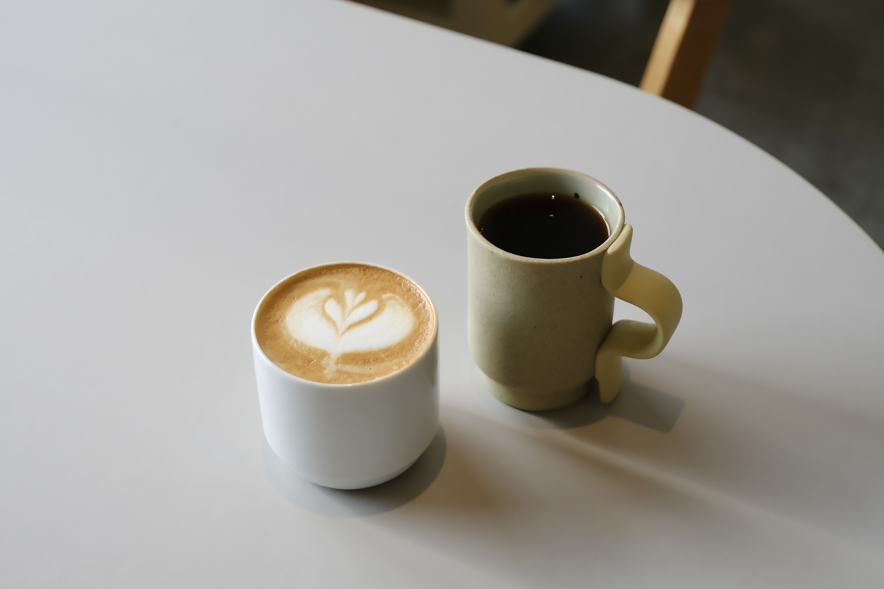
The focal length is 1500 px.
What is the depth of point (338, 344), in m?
0.665
